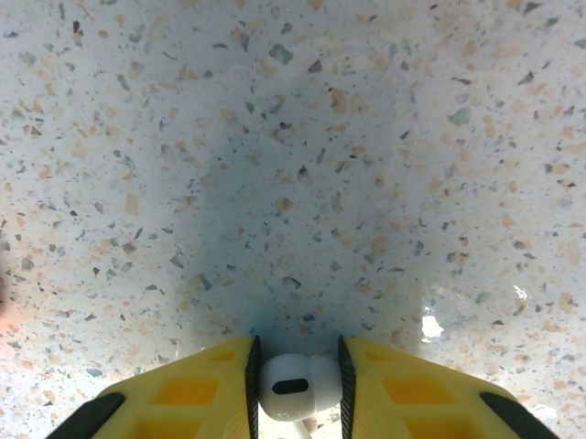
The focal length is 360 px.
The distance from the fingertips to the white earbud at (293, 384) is 10 mm.
